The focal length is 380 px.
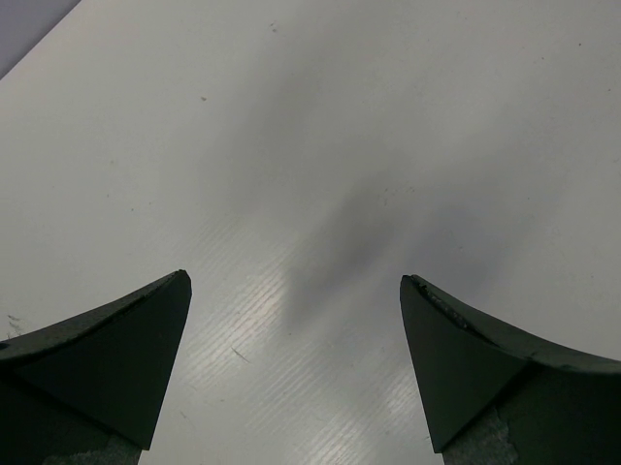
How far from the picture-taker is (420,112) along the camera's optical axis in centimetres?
29.5

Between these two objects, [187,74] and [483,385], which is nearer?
[483,385]

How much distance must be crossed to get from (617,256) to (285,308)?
0.812 ft

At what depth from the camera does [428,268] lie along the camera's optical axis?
285 millimetres

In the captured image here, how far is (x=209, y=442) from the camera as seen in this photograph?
0.948 ft

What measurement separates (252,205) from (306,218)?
43 mm

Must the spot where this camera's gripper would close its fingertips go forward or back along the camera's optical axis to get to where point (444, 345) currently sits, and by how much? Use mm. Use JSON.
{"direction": "back", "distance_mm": 47}

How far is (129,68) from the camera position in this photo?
12.51 inches

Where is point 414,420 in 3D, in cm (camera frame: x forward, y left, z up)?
(27.8, -7.8, -13.7)

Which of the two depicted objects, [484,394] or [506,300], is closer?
[484,394]

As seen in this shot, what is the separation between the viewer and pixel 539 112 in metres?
0.287

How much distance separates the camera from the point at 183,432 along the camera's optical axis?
291 mm

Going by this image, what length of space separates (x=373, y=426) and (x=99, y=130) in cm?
32.3

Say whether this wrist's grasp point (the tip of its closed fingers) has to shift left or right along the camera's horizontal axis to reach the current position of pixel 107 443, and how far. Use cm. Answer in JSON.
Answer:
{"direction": "left", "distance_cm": 4.3}

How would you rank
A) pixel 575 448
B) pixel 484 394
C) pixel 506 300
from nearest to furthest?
pixel 575 448 → pixel 484 394 → pixel 506 300

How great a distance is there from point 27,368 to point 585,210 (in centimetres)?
33.5

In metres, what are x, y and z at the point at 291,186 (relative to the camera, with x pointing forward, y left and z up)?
(0.299, 0.014, 0.038)

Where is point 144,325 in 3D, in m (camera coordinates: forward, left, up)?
(0.110, 0.048, -0.026)

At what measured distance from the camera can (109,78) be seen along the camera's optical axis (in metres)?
0.318

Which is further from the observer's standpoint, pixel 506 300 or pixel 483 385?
pixel 506 300

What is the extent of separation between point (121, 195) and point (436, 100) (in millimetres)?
263

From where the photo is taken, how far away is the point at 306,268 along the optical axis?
29.3cm

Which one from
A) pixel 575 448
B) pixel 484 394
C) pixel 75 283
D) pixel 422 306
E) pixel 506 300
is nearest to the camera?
pixel 575 448

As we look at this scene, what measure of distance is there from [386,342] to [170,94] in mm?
264

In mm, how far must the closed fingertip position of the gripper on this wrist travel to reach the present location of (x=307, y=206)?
152

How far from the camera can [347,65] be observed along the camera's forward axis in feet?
0.992

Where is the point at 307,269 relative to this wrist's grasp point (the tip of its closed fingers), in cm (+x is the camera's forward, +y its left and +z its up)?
(14.3, -0.4, -0.9)
